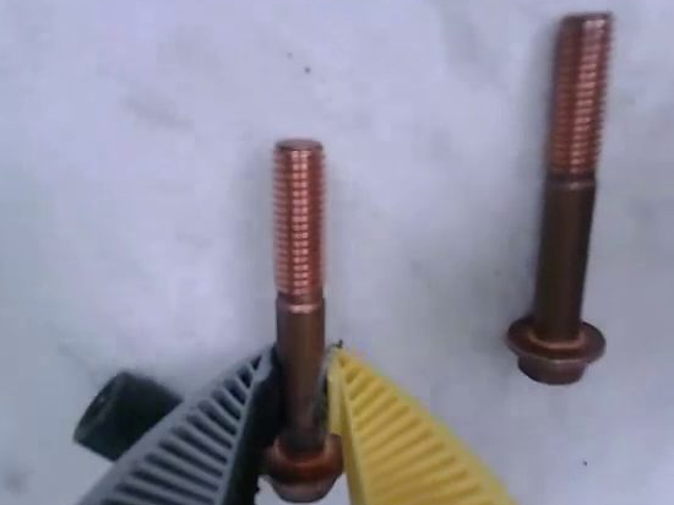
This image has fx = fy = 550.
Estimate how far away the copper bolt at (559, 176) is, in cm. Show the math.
Real size ≈ 7.6 cm
Edge pixels: (555, 383), (563, 19)
Size in the image = √((563 − 555)² + (383 − 19)²) = 364 px
Distance from the camera = focal length × real size / size in the image = 550 × 7.6 / 364 = 11.5 cm
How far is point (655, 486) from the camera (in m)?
0.165
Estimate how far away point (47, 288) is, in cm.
11.6
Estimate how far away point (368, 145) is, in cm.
10.8
